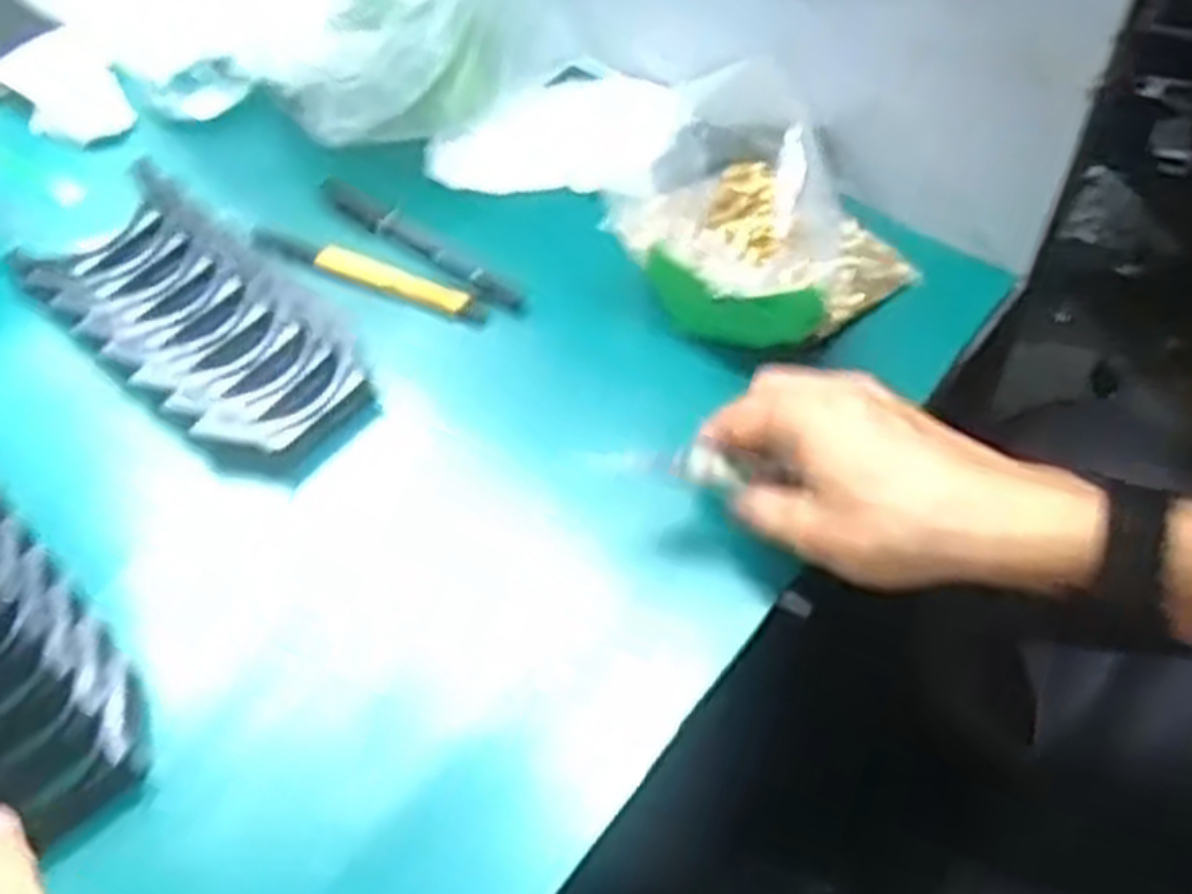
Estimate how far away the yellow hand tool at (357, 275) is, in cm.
64.2
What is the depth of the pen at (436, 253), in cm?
65.0
